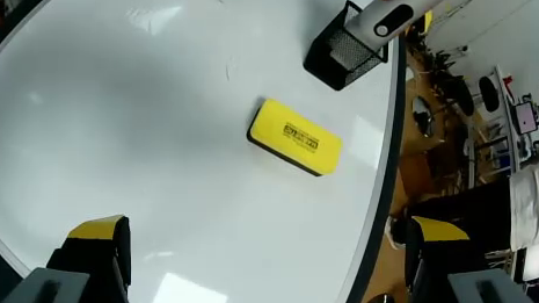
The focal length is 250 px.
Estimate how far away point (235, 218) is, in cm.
23.9
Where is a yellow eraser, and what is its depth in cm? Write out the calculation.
Position in the image: (296, 136)
Edge pixels: (285, 159), (307, 119)
Span in pixels = √((307 − 285)² + (159 − 119)²) = 46 px
True span ≈ 5.4 cm
Depth = focal length × true span ÷ span in pixels = 250 × 5.4 ÷ 46 = 29.3 cm
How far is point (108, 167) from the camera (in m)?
0.204
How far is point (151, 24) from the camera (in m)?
0.278
